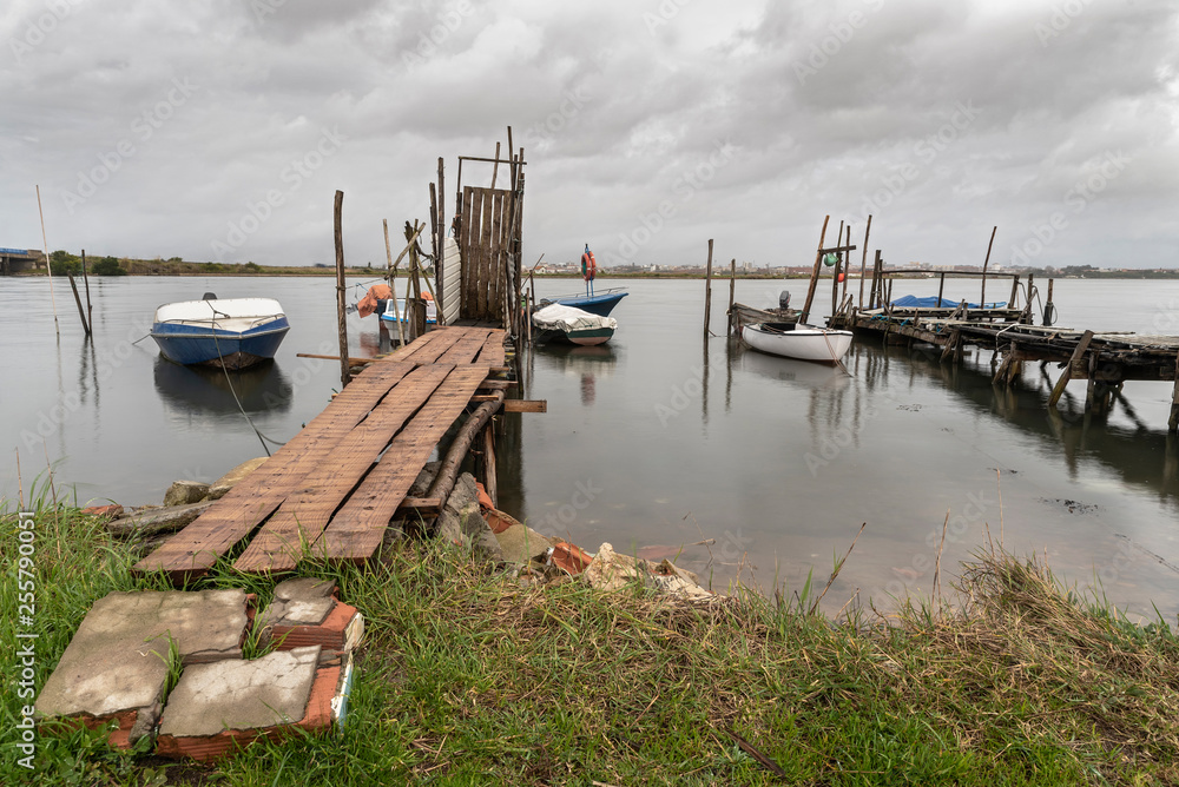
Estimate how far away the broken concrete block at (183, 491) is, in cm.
567.6
